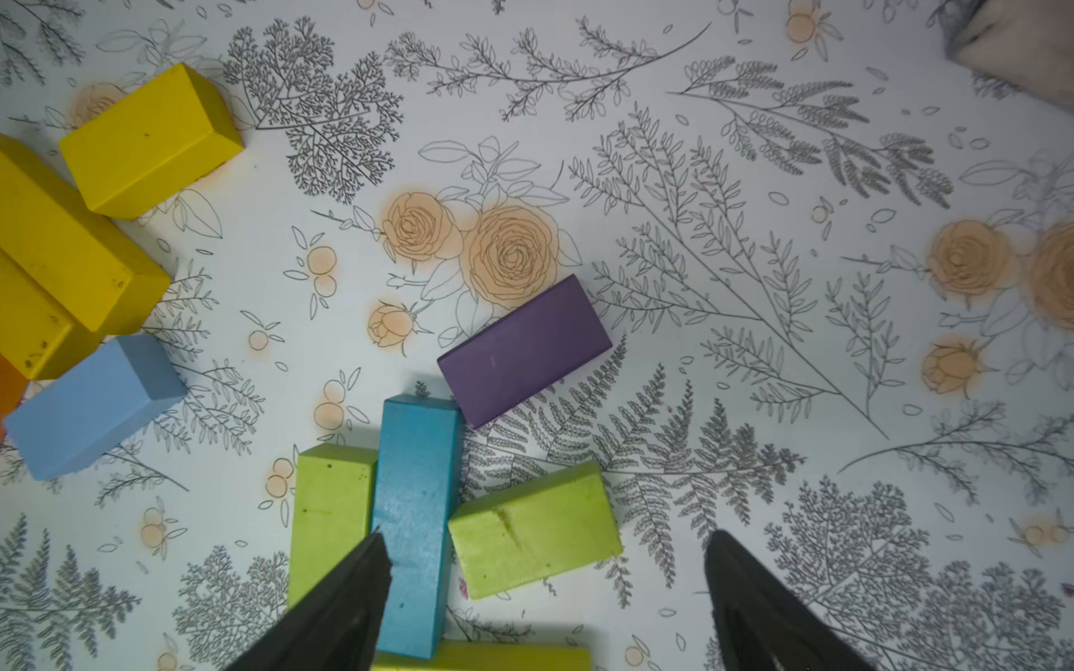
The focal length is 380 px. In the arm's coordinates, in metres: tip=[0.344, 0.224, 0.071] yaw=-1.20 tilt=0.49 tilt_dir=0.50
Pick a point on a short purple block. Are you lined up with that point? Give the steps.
Short purple block: pixel (524, 349)
Spot straight below the gripper: (552, 486)
Error right in the image ≈ -0.010 m
Error up in the image ≈ 0.048 m
Image right, in the arm's axes = (cos(yaw), sin(yaw)) = (cos(-1.20), sin(-1.20)) = (0.362, -0.932)
Image up, in the arm's axes = (-sin(yaw), cos(yaw)) = (0.932, 0.362)
Move = error right × image right + error up × image up = -0.010 × (0.362, -0.932) + 0.048 × (0.932, 0.362) = (0.041, 0.027) m
New position = tip + move = (0.344, 0.224) + (0.041, 0.027) = (0.385, 0.251) m
Length of the move = √(0.041² + 0.027²) = 0.049 m
Lined up (within 0.02 m)? 0.049 ≥ 0.02, so no
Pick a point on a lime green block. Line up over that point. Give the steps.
Lime green block: pixel (533, 529)
Spot straight below the gripper: (552, 486)
Error right in the image ≈ -0.007 m
Error up in the image ≈ -0.015 m
Image right, in the arm's axes = (cos(yaw), sin(yaw)) = (cos(-1.20), sin(-1.20)) = (0.362, -0.932)
Image up, in the arm's axes = (-sin(yaw), cos(yaw)) = (0.932, 0.362)
Move = error right × image right + error up × image up = -0.007 × (0.362, -0.932) + (-0.015) × (0.932, 0.362) = (-0.017, 0.001) m
New position = tip + move = (0.344, 0.224) + (-0.017, 0.001) = (0.327, 0.225) m
Length of the move = √((-0.017)² + 0.001²) = 0.017 m
Lined up already (within 0.02 m)? 0.017 < 0.02, so yes
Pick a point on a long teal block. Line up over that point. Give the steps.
Long teal block: pixel (415, 523)
Spot straight below the gripper: (552, 486)
Error right in the image ≈ -0.053 m
Error up in the image ≈ -0.015 m
Image right, in the arm's axes = (cos(yaw), sin(yaw)) = (cos(-1.20), sin(-1.20)) = (0.362, -0.932)
Image up, in the arm's axes = (-sin(yaw), cos(yaw)) = (0.932, 0.362)
Move = error right × image right + error up × image up = -0.053 × (0.362, -0.932) + (-0.015) × (0.932, 0.362) = (-0.033, 0.044) m
New position = tip + move = (0.344, 0.224) + (-0.033, 0.044) = (0.311, 0.268) m
Length of the move = √((-0.033)² + 0.044²) = 0.055 m
Lined up already (within 0.02 m)? 0.055 ≥ 0.02, so no
